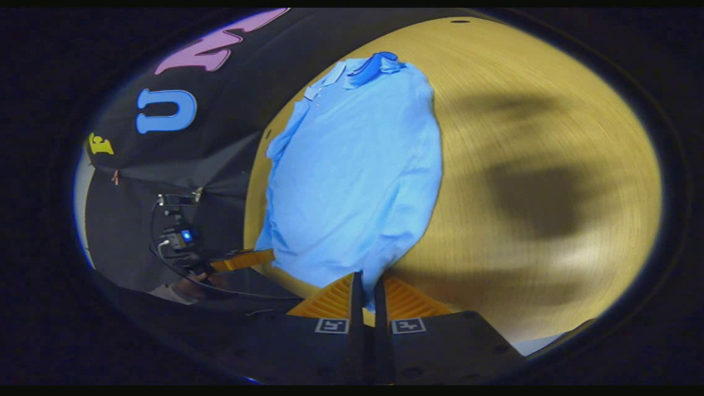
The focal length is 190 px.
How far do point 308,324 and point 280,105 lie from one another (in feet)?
2.810

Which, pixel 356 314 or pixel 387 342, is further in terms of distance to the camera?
pixel 356 314

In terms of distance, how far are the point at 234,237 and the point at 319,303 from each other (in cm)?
117.2

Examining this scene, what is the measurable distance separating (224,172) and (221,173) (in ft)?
0.047

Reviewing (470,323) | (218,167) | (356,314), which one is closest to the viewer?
(470,323)

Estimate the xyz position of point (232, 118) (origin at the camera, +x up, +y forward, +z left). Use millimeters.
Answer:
(392, 584, 521)

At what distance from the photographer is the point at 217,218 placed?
83.9 centimetres

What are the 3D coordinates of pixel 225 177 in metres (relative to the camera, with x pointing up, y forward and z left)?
(0.122, 0.744, 0.626)

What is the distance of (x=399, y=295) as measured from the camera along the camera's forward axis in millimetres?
98

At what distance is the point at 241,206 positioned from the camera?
0.896 meters

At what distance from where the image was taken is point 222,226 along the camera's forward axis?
888mm

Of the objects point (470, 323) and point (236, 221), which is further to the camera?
point (236, 221)

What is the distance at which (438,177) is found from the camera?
0.141 m

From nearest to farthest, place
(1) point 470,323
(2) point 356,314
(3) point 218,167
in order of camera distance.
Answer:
(1) point 470,323, (2) point 356,314, (3) point 218,167

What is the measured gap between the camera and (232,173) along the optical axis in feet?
2.483

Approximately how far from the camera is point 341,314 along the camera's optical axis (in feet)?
0.262

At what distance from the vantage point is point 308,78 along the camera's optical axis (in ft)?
1.738

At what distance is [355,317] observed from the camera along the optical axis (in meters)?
0.076

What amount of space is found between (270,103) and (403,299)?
85.8cm

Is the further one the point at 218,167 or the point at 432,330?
the point at 218,167

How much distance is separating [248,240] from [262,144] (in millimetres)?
467

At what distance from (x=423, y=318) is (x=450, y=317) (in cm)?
1.4

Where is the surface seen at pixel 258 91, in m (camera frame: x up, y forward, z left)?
(0.490, 0.539, 0.385)
